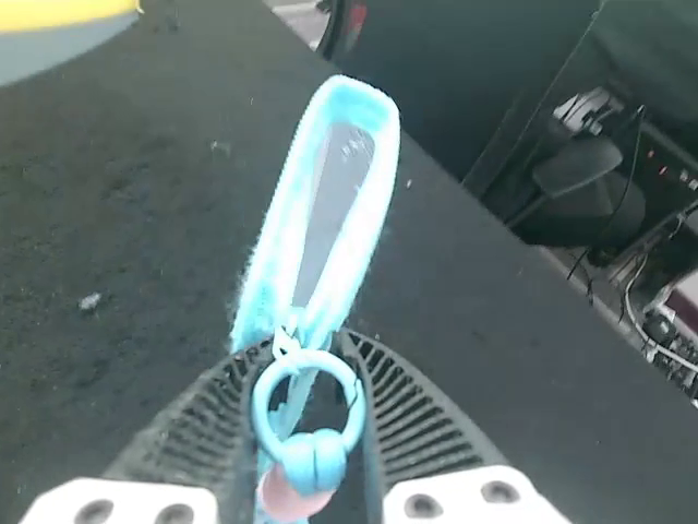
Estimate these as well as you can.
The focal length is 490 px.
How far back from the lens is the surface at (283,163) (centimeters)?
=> 43.9 cm.
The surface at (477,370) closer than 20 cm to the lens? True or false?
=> False.
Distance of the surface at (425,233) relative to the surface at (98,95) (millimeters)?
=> 304 mm.
